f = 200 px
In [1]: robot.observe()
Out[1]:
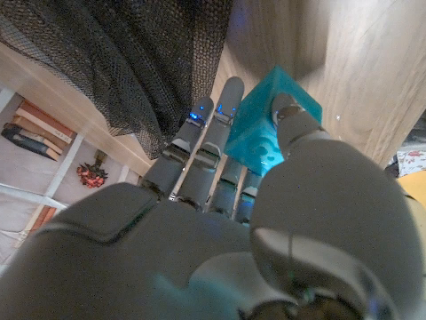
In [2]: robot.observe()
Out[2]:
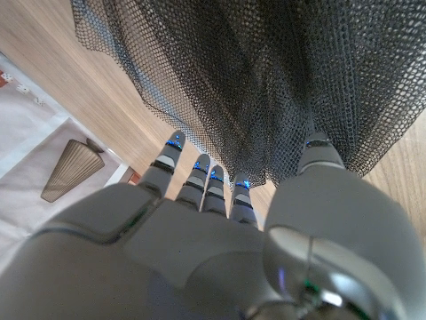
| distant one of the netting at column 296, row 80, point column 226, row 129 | point column 226, row 129 |
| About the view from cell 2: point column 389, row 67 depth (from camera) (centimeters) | 13.3 |
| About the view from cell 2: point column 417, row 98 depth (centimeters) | 13.7 |
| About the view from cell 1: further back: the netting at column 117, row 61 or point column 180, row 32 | netting at column 117, row 61 |
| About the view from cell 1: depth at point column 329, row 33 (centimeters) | 13.9 |
